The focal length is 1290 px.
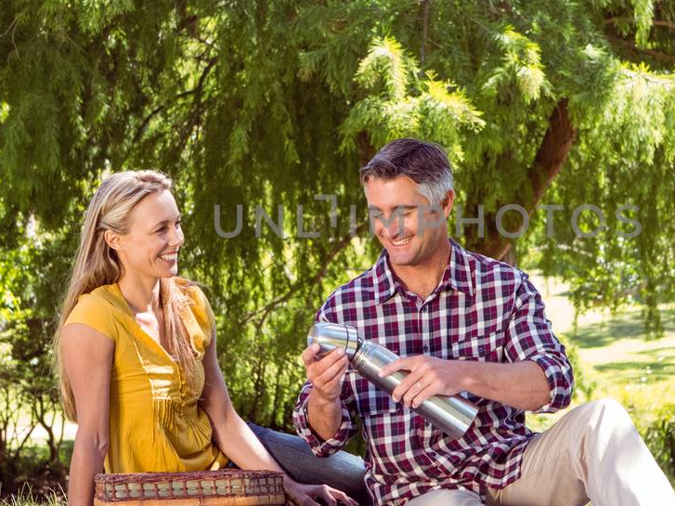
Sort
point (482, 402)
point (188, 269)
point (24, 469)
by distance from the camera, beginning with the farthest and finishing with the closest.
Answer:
point (24, 469) → point (188, 269) → point (482, 402)

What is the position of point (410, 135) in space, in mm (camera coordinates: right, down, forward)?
(226, -363, 3962)

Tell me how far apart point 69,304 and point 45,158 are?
185 centimetres

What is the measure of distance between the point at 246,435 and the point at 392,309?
548mm

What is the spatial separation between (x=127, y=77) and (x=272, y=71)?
1.64 meters

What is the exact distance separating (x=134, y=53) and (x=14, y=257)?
1670 millimetres

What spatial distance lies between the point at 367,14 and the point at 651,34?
2.27 meters

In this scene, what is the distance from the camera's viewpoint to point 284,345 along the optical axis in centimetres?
678

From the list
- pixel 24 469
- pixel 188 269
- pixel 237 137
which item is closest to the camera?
pixel 237 137

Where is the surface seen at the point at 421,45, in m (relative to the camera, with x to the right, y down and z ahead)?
(0.29, -0.72, 4.44)

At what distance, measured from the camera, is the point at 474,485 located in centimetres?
311

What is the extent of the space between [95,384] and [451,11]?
82.6 inches

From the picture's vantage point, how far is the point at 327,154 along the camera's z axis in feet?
19.7

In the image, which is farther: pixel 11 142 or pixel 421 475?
pixel 11 142

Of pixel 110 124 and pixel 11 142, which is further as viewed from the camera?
pixel 110 124

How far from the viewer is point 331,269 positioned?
7047 millimetres

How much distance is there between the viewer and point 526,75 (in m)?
4.08

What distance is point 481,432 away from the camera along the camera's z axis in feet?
10.1

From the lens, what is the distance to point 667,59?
5.99 m

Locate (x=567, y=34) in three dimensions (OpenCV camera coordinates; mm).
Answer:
(813, -771, 4502)

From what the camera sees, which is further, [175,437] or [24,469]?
[24,469]

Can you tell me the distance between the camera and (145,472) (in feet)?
10.1

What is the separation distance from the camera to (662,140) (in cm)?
445
